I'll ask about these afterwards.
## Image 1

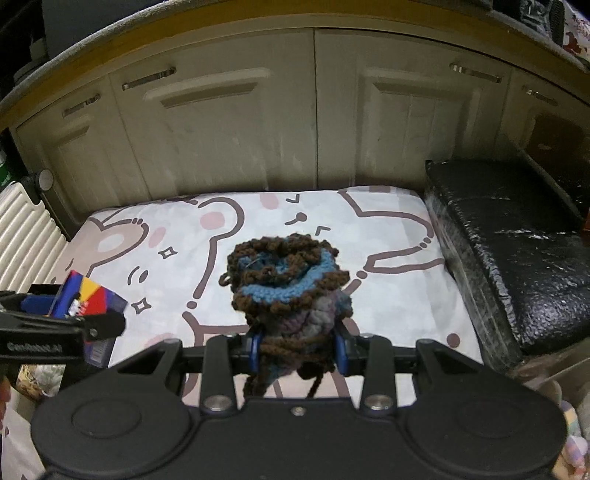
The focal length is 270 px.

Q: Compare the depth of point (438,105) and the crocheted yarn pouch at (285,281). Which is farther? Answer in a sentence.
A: Between point (438,105) and the crocheted yarn pouch at (285,281), the more distant from the lens is point (438,105).
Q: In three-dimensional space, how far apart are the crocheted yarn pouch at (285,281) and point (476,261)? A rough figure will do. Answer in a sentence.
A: Point (476,261) lies at a distance from the crocheted yarn pouch at (285,281) of about 11 inches.
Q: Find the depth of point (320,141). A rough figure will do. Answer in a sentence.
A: From the viewpoint of this photo, point (320,141) is 17 inches away.
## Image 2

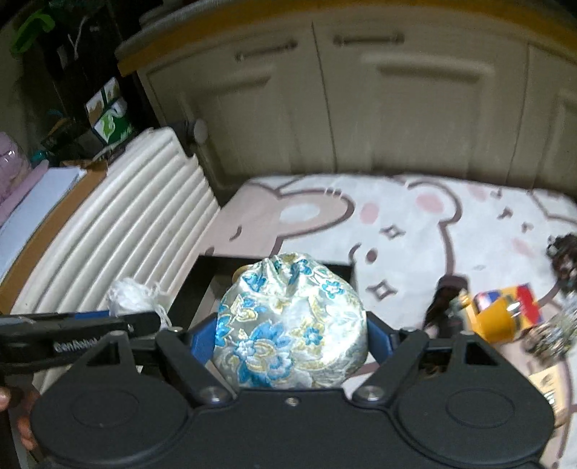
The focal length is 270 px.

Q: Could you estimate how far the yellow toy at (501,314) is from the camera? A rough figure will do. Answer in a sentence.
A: The image puts the yellow toy at (501,314) at a depth of 8 inches.
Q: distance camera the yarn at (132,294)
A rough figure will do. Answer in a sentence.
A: The camera sees the yarn at (132,294) at a depth of 7 inches.
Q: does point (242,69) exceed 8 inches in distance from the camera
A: Yep
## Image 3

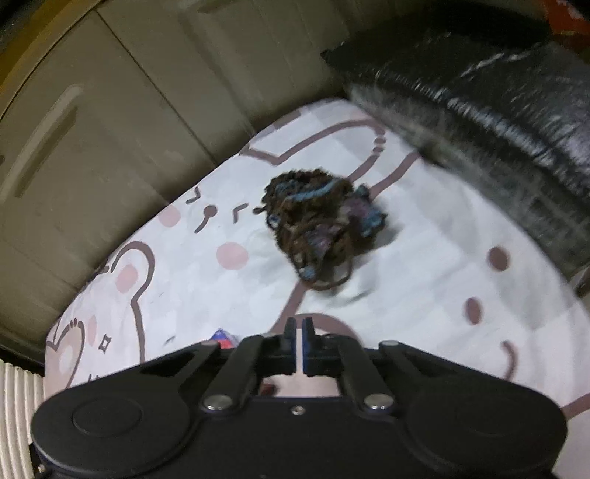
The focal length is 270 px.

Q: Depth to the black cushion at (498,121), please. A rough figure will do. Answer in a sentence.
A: The distance between the lens and the black cushion at (498,121) is 5 inches.
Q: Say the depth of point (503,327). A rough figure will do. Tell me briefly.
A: Along the camera's viewing axis, point (503,327) is 6 inches out.
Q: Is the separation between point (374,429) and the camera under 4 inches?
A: Yep
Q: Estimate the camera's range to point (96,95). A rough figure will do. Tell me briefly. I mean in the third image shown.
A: From the lens, point (96,95) is about 8 inches away.
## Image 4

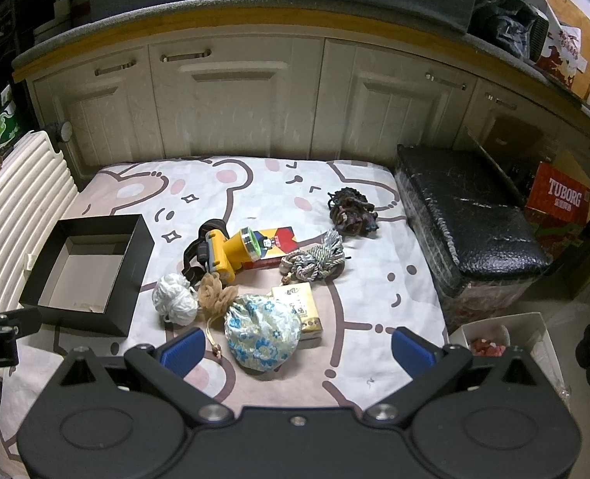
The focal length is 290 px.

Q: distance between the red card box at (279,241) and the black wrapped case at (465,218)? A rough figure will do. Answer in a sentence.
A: Taking depth into account, the red card box at (279,241) and the black wrapped case at (465,218) are 13 inches apart.
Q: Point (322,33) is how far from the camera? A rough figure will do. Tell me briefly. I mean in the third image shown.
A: Point (322,33) is at a depth of 11 inches.
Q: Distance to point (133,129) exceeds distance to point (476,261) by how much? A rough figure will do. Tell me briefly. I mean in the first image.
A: Depth-wise, point (133,129) exceeds point (476,261) by 4 inches.
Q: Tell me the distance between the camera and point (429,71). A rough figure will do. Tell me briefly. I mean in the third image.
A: In camera coordinates, point (429,71) has a depth of 7 inches.
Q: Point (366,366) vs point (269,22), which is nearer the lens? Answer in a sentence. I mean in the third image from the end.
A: Between point (269,22) and point (366,366), the nearer to the camera turns out to be point (366,366).
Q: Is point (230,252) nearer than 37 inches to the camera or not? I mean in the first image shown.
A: Yep
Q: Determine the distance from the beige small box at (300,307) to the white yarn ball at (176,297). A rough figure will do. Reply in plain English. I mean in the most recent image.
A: Straight-line distance, the beige small box at (300,307) to the white yarn ball at (176,297): 6 inches.
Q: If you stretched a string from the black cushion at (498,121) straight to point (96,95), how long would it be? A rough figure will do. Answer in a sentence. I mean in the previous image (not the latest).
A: A string stretched from the black cushion at (498,121) to point (96,95) would measure 15 inches.
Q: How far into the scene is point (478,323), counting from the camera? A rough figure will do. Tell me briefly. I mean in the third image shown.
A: Point (478,323) lies at roughly 6 inches from the camera.
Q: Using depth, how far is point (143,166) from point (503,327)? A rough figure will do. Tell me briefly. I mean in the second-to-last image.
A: The distance from point (143,166) to point (503,327) is 16 inches.
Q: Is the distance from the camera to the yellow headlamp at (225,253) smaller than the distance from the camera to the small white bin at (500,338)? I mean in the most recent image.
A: Yep
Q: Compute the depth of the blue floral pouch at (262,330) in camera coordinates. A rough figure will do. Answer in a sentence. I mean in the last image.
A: The blue floral pouch at (262,330) lies at roughly 13 inches from the camera.
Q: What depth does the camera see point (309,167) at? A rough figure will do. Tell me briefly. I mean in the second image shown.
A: Measured from the camera, point (309,167) is 20 inches away.
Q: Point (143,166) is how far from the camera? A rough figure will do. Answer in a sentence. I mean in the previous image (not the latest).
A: The estimated depth of point (143,166) from the camera is 12 inches.
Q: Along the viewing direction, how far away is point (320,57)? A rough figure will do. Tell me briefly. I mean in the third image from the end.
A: Point (320,57) lies at roughly 13 inches from the camera.
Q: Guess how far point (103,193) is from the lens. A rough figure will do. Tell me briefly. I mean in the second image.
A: Point (103,193) sits 11 inches from the camera.
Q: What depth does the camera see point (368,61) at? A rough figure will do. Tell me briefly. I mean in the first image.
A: The z-distance from the camera to point (368,61) is 13 inches.
